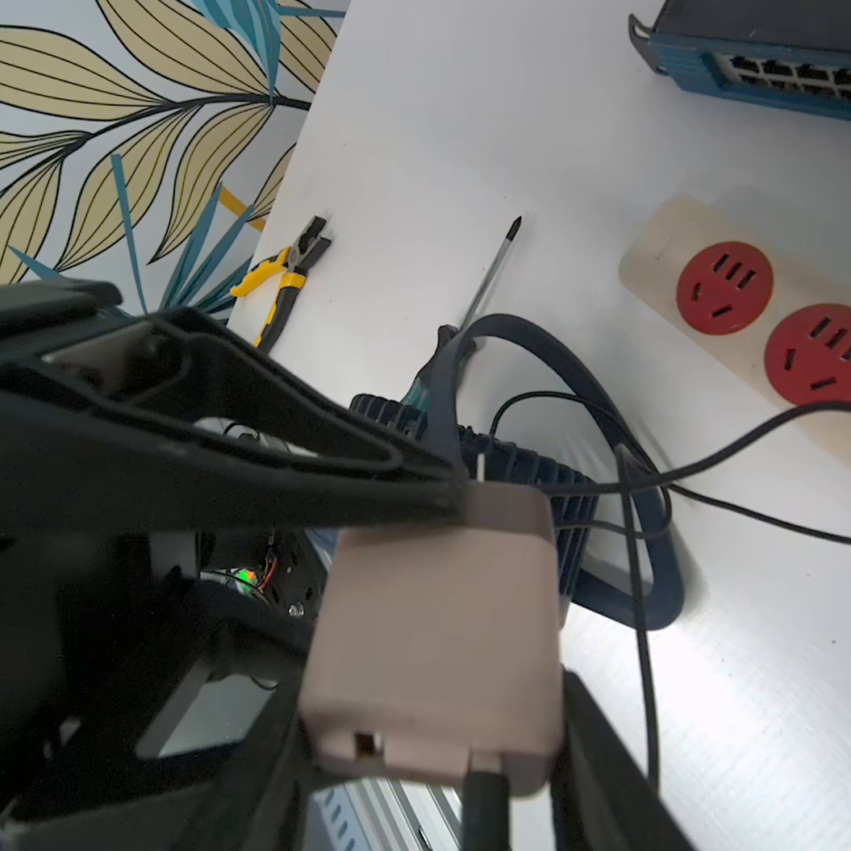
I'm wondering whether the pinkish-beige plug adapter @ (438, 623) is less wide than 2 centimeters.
no
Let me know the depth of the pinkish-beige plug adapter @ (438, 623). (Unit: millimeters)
Roughly 85 millimeters from the viewpoint.
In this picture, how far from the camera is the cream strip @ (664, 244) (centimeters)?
I'd say 24.9 centimeters.
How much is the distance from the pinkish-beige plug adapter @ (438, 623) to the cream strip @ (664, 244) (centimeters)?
It's about 21.8 centimeters.
